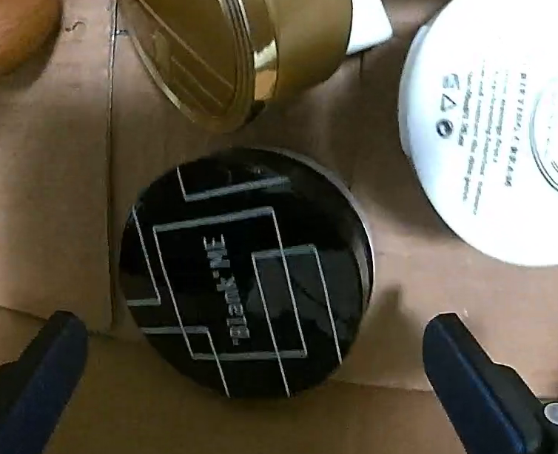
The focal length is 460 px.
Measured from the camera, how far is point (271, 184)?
0.348 ft

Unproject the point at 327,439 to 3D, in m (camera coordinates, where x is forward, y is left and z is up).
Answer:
(0.140, -0.017, -0.071)

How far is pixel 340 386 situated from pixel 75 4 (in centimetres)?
15.7

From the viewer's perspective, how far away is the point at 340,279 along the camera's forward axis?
0.359 feet

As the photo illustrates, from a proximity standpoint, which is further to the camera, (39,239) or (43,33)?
(39,239)

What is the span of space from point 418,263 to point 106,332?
11.3 centimetres

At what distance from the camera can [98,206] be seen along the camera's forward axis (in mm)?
140

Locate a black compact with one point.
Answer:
(246, 273)

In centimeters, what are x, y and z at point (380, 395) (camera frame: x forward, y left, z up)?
(15.5, -3.7, -6.1)

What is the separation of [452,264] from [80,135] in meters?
0.122

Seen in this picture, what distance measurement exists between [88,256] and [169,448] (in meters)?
0.070

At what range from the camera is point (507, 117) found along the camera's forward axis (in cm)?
7.6

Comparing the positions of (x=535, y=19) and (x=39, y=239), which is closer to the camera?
(x=535, y=19)

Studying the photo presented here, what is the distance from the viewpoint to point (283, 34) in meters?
0.071

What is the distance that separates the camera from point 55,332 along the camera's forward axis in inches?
3.66

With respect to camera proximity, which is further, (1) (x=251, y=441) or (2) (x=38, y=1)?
(1) (x=251, y=441)

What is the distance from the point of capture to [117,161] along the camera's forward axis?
134mm

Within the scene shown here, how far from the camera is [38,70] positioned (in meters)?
0.128
